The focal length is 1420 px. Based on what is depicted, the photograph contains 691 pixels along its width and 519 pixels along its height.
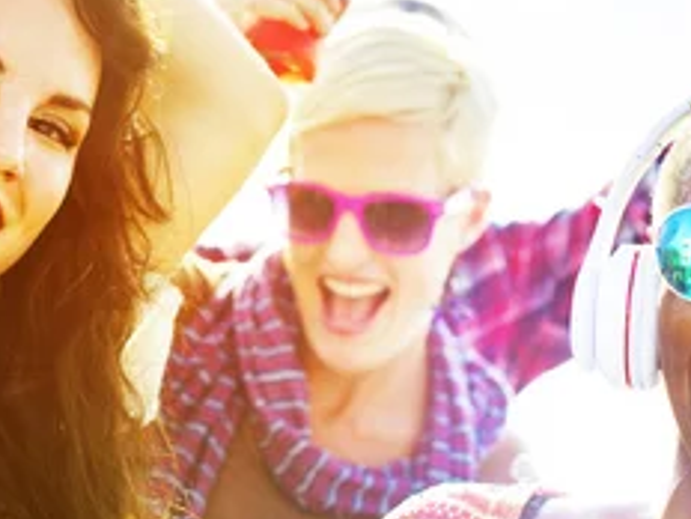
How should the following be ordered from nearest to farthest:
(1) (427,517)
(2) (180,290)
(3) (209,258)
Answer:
(1) (427,517) → (2) (180,290) → (3) (209,258)

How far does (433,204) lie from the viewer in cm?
381

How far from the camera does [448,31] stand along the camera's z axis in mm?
4031

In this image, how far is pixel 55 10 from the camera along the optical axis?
2469 mm

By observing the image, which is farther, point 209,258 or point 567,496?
point 209,258

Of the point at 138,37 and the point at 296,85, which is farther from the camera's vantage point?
the point at 296,85

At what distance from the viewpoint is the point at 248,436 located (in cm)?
365

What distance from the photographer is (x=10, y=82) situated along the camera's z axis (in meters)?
2.34

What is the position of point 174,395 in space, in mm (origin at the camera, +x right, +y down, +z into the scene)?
(-443, 350, 3648)

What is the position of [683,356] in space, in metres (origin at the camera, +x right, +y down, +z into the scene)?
(0.54, 0.16, 2.33)

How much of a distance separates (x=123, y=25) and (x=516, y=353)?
204cm

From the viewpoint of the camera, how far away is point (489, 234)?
4.40 meters

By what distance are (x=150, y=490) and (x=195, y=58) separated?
3.10 ft

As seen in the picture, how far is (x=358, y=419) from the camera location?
3.77 metres

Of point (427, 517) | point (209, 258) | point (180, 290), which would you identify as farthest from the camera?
point (209, 258)

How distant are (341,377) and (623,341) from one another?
155cm

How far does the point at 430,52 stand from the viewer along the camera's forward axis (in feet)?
12.7

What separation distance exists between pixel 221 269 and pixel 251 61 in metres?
1.20

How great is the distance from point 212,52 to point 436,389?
1264 mm

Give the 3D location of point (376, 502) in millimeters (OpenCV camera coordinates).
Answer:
(75, 594, 3495)

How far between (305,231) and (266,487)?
0.70 meters

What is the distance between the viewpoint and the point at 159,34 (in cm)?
275
